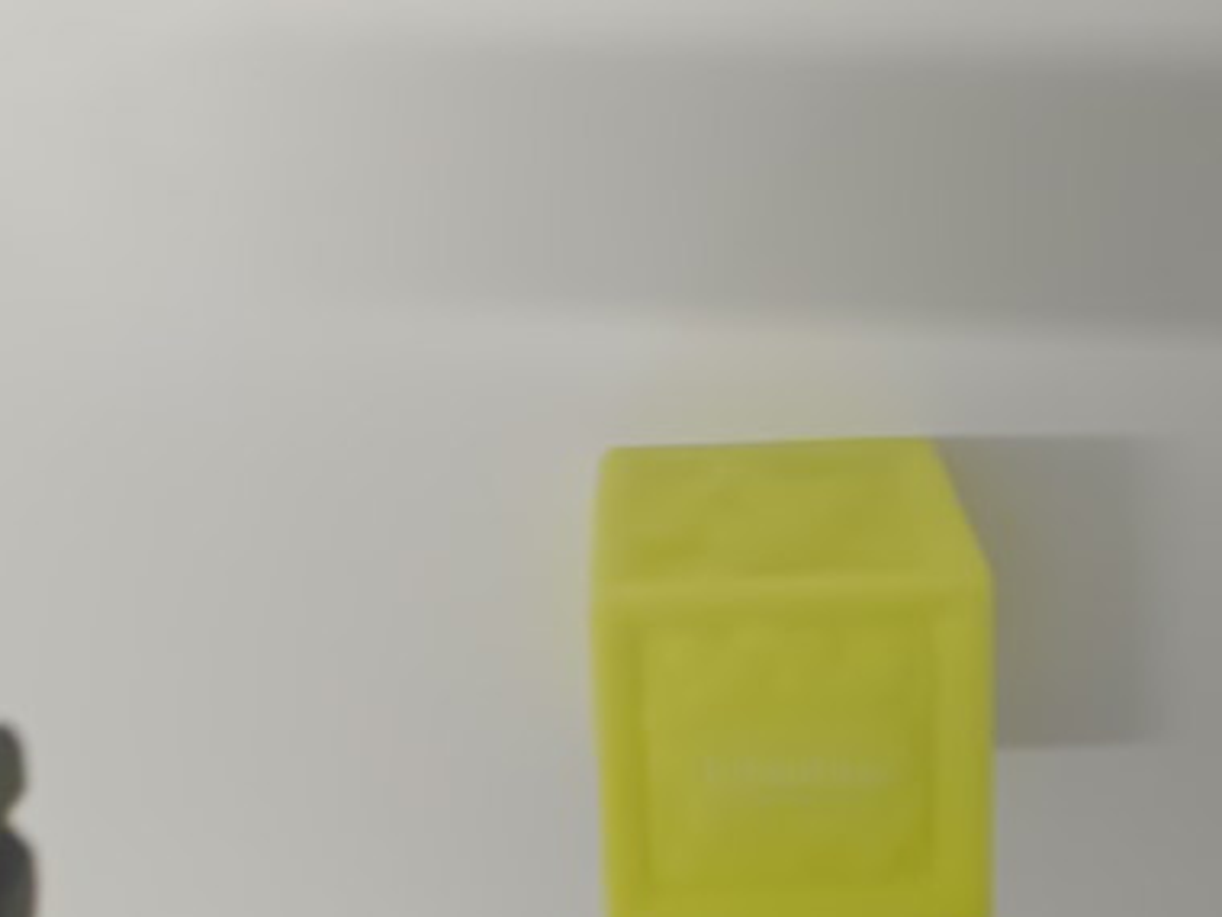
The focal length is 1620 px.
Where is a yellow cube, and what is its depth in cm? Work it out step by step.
Pixel: (789, 593)
Endpoints: (598, 699), (987, 686)
Apparent size = √((987 − 598)² + (699 − 686)²) = 389 px
Physical size ≈ 5.2 cm
Distance = focal length × physical size / apparent size = 1620 × 5.2 / 389 = 21.7 cm
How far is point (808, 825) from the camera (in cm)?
22.5
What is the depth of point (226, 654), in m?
0.271
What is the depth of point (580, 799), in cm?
27.7
